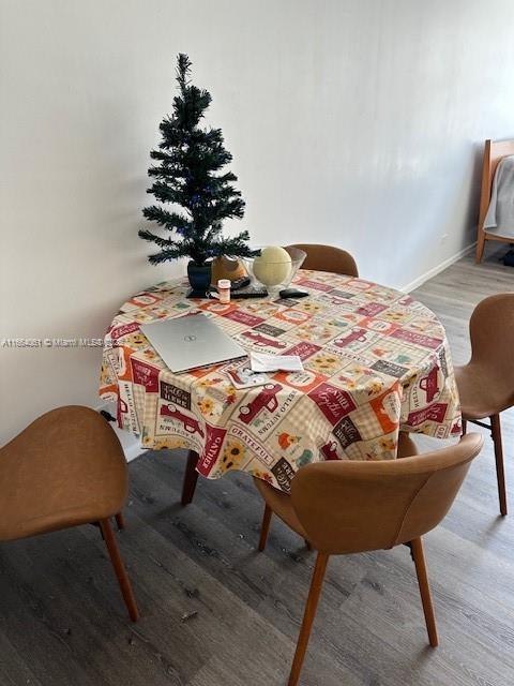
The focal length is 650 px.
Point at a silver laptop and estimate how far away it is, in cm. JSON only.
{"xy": [191, 342], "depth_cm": 199.2}
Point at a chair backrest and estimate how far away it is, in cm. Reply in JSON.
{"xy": [379, 498], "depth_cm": 158.9}
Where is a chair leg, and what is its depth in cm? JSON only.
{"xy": [424, 590], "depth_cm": 192.8}
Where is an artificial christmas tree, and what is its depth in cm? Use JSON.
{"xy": [193, 187], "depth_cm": 224.7}
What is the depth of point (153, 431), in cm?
194.2
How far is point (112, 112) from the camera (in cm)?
225.3
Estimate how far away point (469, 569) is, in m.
2.25
